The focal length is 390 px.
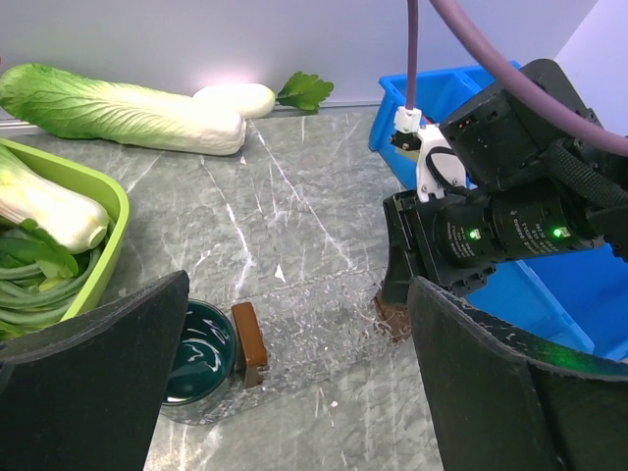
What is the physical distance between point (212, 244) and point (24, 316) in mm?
200

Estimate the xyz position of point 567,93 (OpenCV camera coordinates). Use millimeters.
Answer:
(146, -82, 217)

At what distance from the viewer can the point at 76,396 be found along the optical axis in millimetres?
80

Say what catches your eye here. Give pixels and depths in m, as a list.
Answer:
- tray [324, 324]: 0.445 m
- dark teal round cup [196, 358]: 0.383 m

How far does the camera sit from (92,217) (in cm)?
38.0

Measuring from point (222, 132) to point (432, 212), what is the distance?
326 mm

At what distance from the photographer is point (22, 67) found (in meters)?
0.48

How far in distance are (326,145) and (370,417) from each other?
0.41 meters

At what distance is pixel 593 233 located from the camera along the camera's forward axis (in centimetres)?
22.5

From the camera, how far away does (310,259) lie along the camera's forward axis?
0.49 m

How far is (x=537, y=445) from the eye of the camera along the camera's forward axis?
65mm

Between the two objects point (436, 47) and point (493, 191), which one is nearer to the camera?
point (493, 191)

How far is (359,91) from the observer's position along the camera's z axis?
0.70m

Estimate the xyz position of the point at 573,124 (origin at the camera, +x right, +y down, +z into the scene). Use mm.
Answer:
(106, -46, 155)

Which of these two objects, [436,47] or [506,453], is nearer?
[506,453]

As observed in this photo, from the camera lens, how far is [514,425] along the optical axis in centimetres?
7.0

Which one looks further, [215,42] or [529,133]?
[215,42]

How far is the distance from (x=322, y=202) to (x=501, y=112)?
34.7cm
